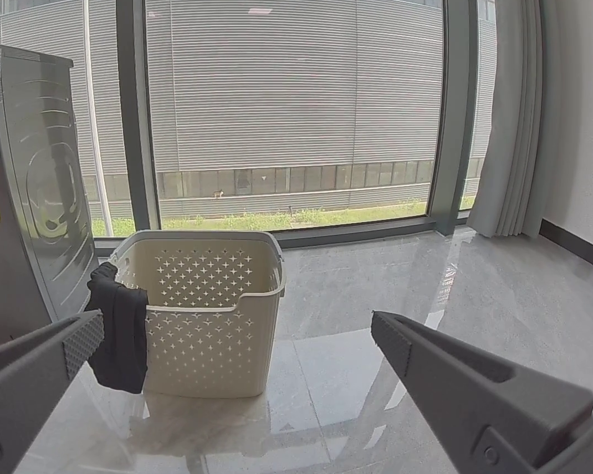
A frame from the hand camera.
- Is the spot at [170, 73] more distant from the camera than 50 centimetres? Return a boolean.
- True
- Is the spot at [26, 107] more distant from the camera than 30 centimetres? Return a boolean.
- True
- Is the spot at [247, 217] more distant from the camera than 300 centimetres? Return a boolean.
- False
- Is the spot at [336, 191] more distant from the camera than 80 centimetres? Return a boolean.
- True
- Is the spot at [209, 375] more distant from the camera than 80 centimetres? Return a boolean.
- False
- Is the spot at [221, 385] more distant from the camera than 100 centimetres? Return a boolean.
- False
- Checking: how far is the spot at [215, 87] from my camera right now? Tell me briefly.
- The depth is 96.8 centimetres.
